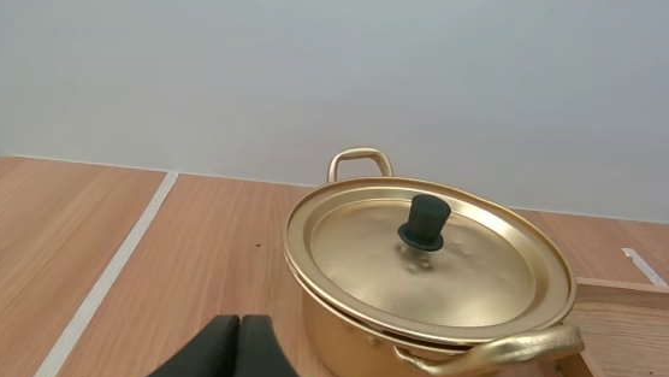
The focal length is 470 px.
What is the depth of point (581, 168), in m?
0.460
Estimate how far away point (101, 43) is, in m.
0.430
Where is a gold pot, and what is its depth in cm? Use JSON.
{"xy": [445, 298], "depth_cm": 24.3}
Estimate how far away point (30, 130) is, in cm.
48.3
